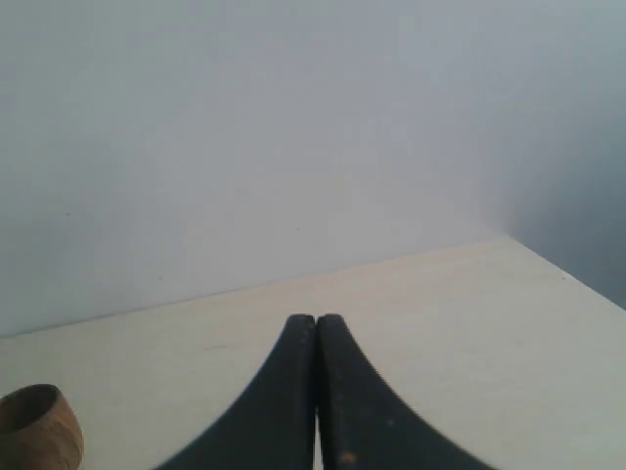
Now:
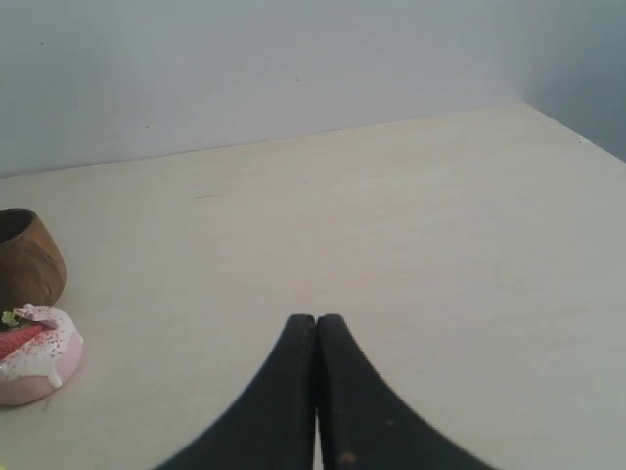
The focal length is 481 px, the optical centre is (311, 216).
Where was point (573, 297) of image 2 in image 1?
[571, 454]
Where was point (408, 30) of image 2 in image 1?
[395, 183]
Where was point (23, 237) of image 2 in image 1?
[49, 417]
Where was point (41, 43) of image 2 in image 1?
[68, 214]
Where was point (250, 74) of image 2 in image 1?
[255, 227]
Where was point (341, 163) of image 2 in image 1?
[343, 306]
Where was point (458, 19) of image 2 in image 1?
[438, 171]
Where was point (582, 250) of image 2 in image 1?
[576, 400]
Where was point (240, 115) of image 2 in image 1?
[246, 262]
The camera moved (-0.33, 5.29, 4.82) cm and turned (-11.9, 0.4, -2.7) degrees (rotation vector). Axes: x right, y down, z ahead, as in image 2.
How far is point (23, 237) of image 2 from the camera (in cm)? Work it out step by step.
Same point in image 1: (49, 417)
Lens distortion: small
With the camera's turn undone = (49, 417) rotated by (11.9, -0.4, 2.7) degrees = (54, 296)
Parallax in y = 296 - 237 = 59 px
Pixels from centre = 296 - 216 = 80 px
Depth = (focal length * move down - pixels from centre * move ahead) / parallax = (481 * 5.29 - 80 * 4.82) / 59 = (2544.49 - 385.6) / 59 = 2158.89 / 59 = 36.6 cm
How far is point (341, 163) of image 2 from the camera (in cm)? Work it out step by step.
Same point in image 1: (343, 306)
Lens distortion: small
With the camera's turn undone = (343, 306) rotated by (11.9, -0.4, 2.7) degrees = (337, 206)
Parallax in y = 206 - 163 = 43 px
Pixels from centre = 206 - 216 = -10 px
Depth = (focal length * move down - pixels from centre * move ahead) / parallax = (481 * 5.29 - (-10) * 4.82) / 43 = (2544.49 - (-48.2)) / 43 = 2592.69 / 43 = 60.3 cm
